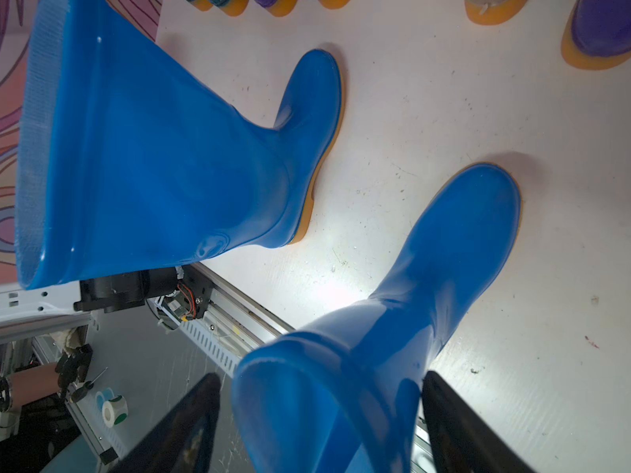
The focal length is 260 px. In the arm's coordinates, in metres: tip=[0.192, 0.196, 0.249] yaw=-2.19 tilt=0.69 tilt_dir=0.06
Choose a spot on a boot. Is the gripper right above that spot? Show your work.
Boot: pixel (155, 181)
Spot straight below the gripper: (419, 293)
Error right in the picture ≈ -0.141 m
Error up in the picture ≈ 0.089 m
Picture right, in the arm's axes = (cos(yaw), sin(yaw)) = (cos(-2.19), sin(-2.19)) = (-0.580, -0.814)
Picture up, in the arm's axes = (-sin(yaw), cos(yaw)) = (0.814, -0.580)
Move = error right × picture right + error up × picture up = -0.141 × (-0.580, -0.814) + 0.089 × (0.814, -0.580) = (0.154, 0.063) m
New position = tip + move = (0.192, 0.196) + (0.154, 0.063) = (0.346, 0.259) m
Distance to move = √(0.154² + 0.063²) = 0.166 m
Lined up (within 0.02 m)? 0.166 ≥ 0.02, so no
